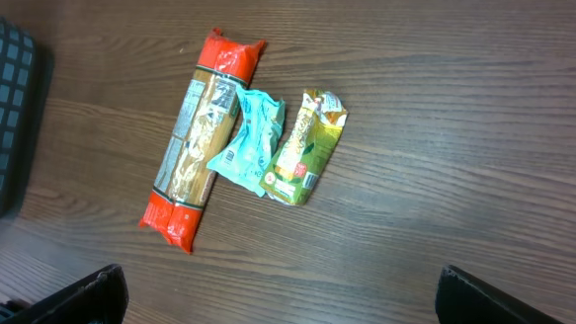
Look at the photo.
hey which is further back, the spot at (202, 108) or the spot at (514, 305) the spot at (202, 108)
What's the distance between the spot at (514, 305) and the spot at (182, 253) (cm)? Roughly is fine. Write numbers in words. forty-four centimetres
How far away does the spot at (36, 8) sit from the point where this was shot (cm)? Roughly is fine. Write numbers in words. sixty-two centimetres
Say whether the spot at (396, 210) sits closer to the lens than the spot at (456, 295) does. no
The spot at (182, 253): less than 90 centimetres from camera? yes
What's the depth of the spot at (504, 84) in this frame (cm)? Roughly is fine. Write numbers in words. thirty-five centimetres
